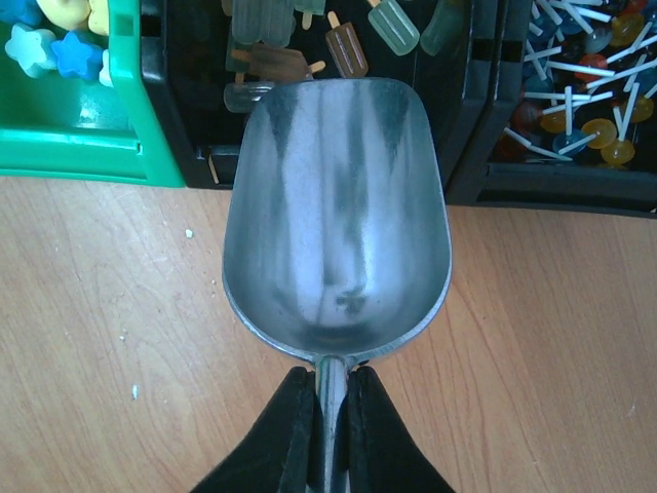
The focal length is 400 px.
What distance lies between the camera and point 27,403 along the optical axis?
244 mm

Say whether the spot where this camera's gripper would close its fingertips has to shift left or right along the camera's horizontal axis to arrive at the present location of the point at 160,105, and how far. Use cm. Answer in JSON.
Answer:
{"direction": "left", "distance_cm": 6.3}

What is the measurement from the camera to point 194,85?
16.3 cm

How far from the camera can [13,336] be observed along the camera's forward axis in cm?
23.6

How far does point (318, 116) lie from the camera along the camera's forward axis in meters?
0.132

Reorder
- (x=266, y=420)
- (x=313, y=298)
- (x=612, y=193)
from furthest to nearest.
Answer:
1. (x=612, y=193)
2. (x=313, y=298)
3. (x=266, y=420)

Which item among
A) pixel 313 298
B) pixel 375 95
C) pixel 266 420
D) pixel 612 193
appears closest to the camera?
pixel 266 420

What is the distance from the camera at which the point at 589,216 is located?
0.736 ft

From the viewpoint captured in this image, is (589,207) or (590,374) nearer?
(589,207)

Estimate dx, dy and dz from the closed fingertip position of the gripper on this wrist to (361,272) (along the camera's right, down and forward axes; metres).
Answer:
(0.008, -0.027, 0.011)

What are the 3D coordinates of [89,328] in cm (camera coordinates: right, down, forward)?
(-14.1, 4.9, 23.5)

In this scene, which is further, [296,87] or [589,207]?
[589,207]

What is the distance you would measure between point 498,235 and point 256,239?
6.51 inches

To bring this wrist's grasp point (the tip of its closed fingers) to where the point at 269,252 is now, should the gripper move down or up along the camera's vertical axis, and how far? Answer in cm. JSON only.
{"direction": "up", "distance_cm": 3.2}

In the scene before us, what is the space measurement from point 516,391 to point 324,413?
0.211 meters

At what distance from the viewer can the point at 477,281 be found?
0.759 feet

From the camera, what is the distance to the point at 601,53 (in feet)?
0.641

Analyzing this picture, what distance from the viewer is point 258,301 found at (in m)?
0.098

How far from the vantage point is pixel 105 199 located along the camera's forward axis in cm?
22.2

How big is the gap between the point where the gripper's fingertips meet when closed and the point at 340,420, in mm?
19

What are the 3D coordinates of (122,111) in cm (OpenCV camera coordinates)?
(-10.9, -7.1, 21.1)

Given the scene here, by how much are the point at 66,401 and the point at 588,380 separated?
1.050 ft

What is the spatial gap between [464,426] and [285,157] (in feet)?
0.692

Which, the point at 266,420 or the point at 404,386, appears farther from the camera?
the point at 404,386

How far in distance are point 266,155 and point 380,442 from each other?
8.8cm

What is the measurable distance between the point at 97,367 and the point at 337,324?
0.206 m

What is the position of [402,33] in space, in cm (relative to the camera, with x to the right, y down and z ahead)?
(3.7, -10.7, 20.1)
